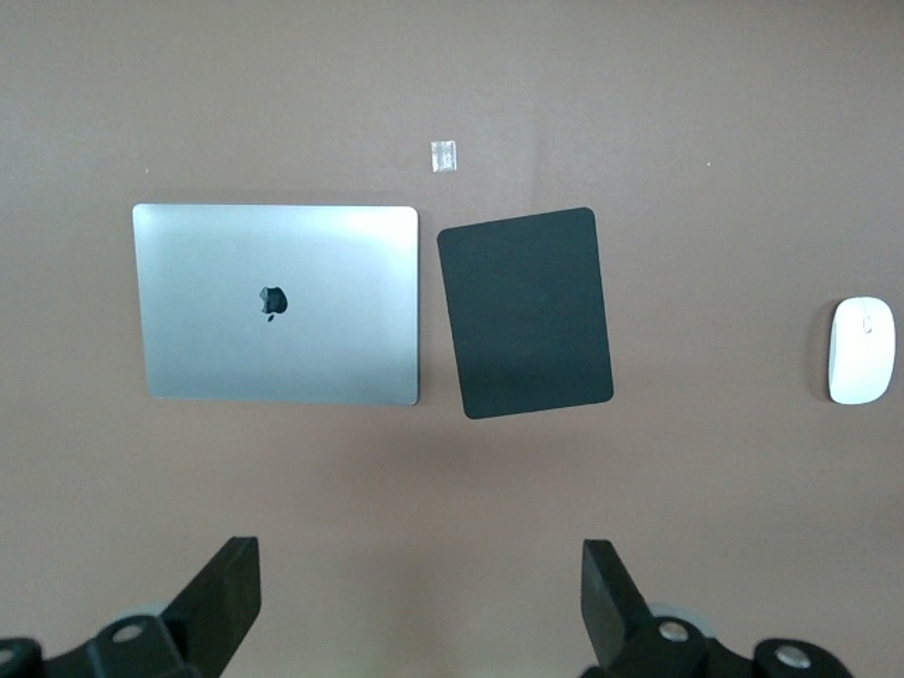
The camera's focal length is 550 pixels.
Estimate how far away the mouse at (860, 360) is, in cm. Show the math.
Actual size ≈ 11.1 cm
Opposite edges: (858, 403), (865, 296)
Size in pixels = √((865 − 858)² + (403 − 296)²) = 107 px
Depth = focal length × actual size / size in pixels = 550 × 11.1 / 107 = 57.1 cm
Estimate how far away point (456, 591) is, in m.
0.64
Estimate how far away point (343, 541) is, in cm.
63.9
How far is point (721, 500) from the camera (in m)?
0.60
